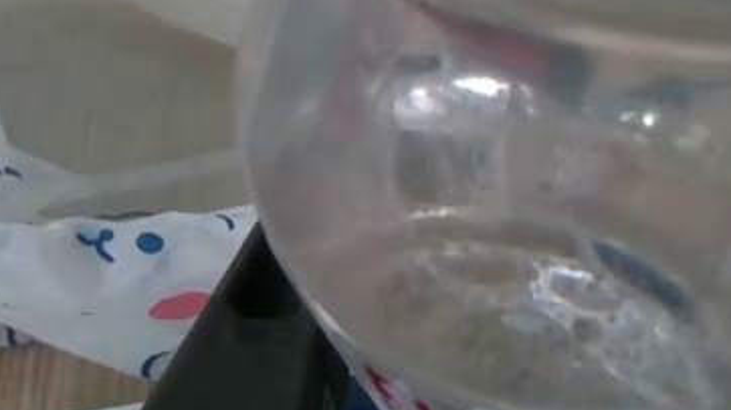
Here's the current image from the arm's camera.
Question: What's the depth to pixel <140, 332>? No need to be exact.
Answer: It's about 7 inches away.

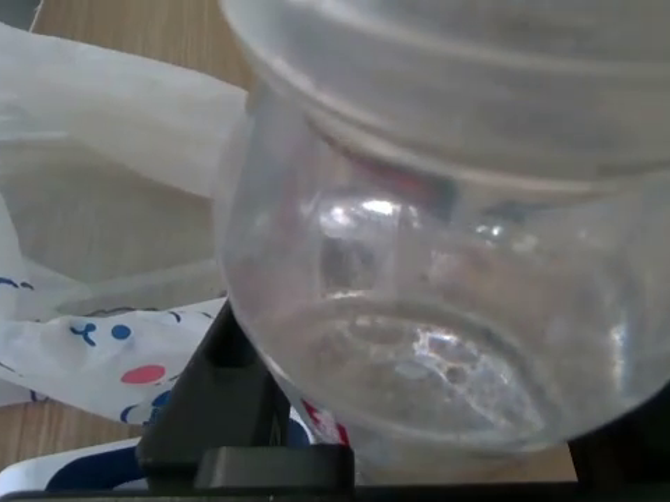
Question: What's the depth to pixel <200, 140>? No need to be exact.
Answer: It's about 11 inches away.

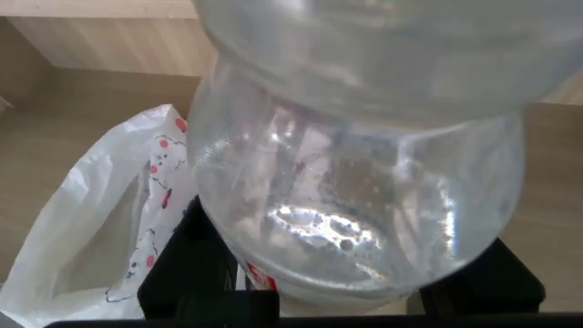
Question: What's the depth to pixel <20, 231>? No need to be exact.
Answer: It's about 17 inches away.

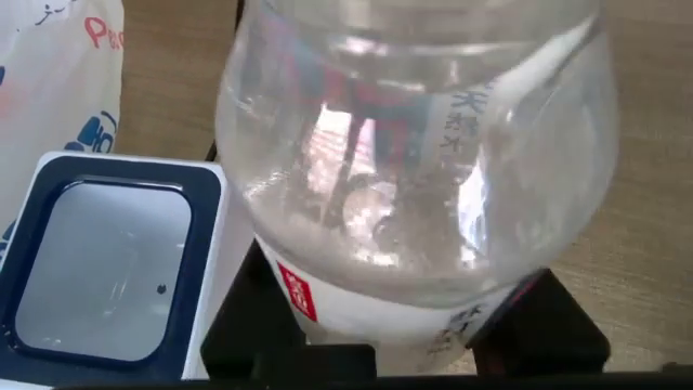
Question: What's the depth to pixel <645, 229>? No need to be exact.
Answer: It's about 8 inches away.

